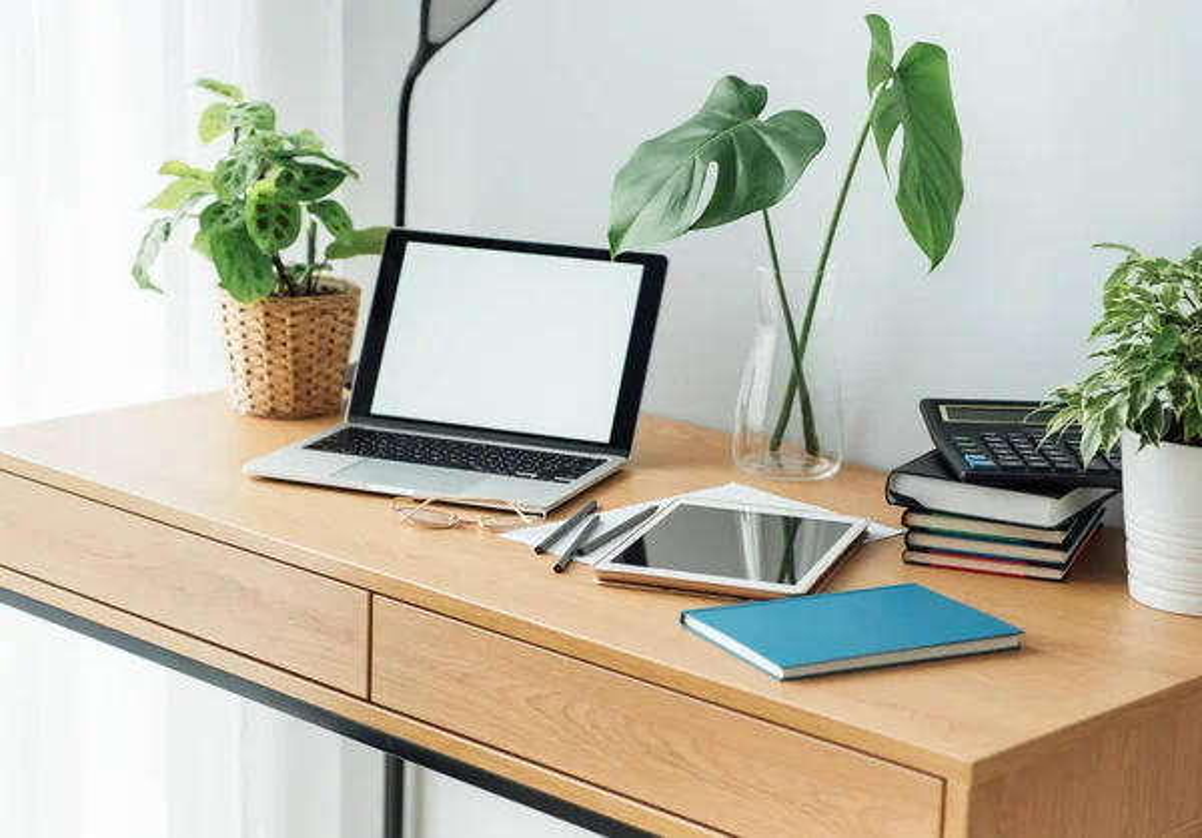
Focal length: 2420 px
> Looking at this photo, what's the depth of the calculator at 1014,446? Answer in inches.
About 72.4 inches.
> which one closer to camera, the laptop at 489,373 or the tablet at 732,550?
The tablet, it seems.
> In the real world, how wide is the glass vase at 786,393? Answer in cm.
About 8.0 centimeters.
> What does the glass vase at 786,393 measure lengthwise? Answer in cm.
It's about 17.7 centimeters long.
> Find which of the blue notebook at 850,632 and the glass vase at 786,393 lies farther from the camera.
It's the glass vase.
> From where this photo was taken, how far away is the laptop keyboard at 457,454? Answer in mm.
Approximately 2084 millimeters.
